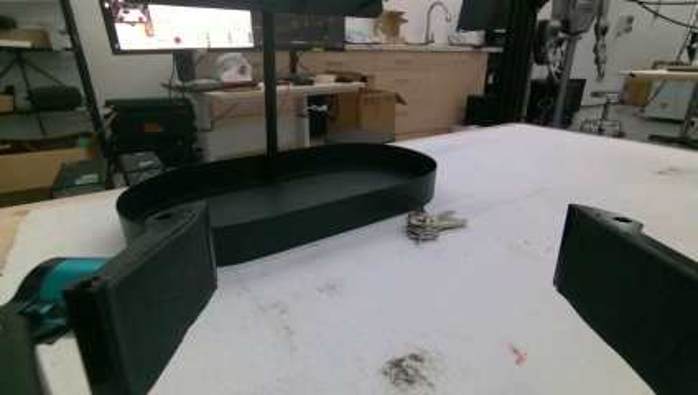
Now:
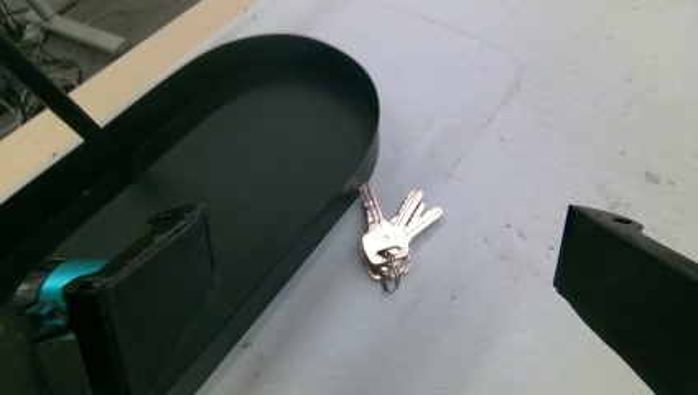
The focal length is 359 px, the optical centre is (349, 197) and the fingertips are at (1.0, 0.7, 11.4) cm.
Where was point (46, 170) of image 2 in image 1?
[240, 159]
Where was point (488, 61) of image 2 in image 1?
[519, 183]
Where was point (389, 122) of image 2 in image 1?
[442, 191]
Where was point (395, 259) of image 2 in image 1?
[428, 225]
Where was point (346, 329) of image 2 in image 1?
[384, 251]
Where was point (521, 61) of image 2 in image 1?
[542, 186]
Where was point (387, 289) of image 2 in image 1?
[418, 243]
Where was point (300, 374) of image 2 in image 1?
[344, 261]
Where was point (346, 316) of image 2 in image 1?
[386, 247]
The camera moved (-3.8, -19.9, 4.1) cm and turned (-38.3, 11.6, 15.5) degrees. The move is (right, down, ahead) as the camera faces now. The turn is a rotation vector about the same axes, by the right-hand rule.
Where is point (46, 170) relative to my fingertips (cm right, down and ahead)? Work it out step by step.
Same point in image 1: (240, 159)
Lens distortion: small
Corrected for the turn = (240, 159) rotated by (38.3, -11.6, -15.5) degrees = (40, -107)
Disparity in y = -107 - 170 = -277 px
Pixels from centre = -107 - 197 = -304 px
Depth = (focal length × move down - pixels from centre × move ahead) / disparity = (359 × (-19.9) - (-304) × 4.1) / (-277) = (-7144.1 - (-1246.4)) / (-277) = -5897.7 / (-277) = 21.3 cm
Right of the camera ≈ -18.2 cm
Down from the camera ≈ -1.6 cm
Offset = (right, down, depth) - fingertips = (-18.2, -1.6, 21.3) - (1.0, 0.7, 11.4) = (-19.2, -2.3, 9.9) cm
Between the fingers? no
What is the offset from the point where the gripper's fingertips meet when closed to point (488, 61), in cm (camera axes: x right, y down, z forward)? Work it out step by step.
Same point in image 1: (519, 183)
Lens distortion: small
Corrected for the turn = (519, 183) rotated by (38.3, -11.6, -15.5) degrees = (427, -148)
Disparity in y = -148 - 61 = -209 px
Pixels from centre = -148 - 197 = -345 px
Depth = (focal length × move down - pixels from centre × move ahead) / disparity = (359 × (-19.9) - (-345) × 4.1) / (-209) = (-7144.1 - (-1414.5)) / (-209) = -5729.6 / (-209) = 27.4 cm
Right of the camera ≈ 10.7 cm
Down from the camera ≈ -10.5 cm
Offset = (right, down, depth) - fingertips = (10.7, -10.5, 27.4) - (1.0, 0.7, 11.4) = (9.7, -11.2, 16.0) cm
Between the fingers? no
